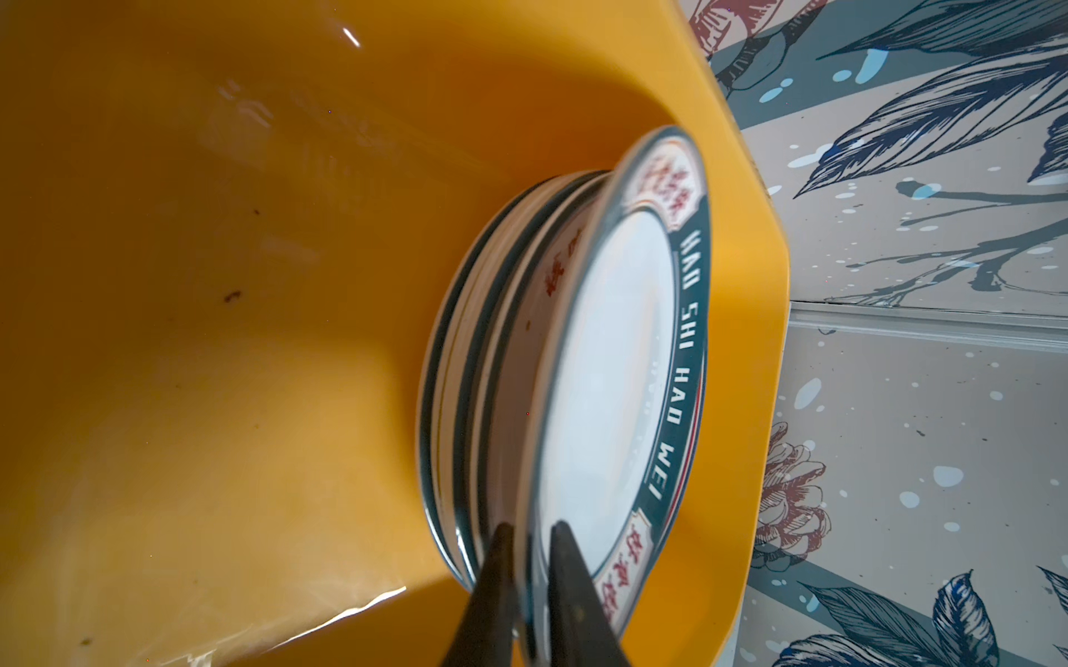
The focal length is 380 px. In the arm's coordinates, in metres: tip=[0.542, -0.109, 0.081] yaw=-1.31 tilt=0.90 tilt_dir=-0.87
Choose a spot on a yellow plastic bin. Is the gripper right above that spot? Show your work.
Yellow plastic bin: at (261, 168)
Where the gripper would land: (473, 509)
Error right in the image ≈ -0.036 m
Error up in the image ≈ 0.087 m
Image right, in the arm's axes = (cos(yaw), sin(yaw)) = (cos(-1.31), sin(-1.31)) = (0.258, -0.966)
Image up, in the arm's axes = (-sin(yaw), cos(yaw)) = (0.966, 0.258)
Move = error right × image right + error up × image up = -0.036 × (0.258, -0.966) + 0.087 × (0.966, 0.258) = (0.075, 0.057) m
New position = tip + move = (0.542, -0.109) + (0.075, 0.057) = (0.617, -0.052) m
Distance to move = √(0.075² + 0.057²) = 0.094 m
Lined up (within 0.02 m)? 0.094 ≥ 0.02, so no
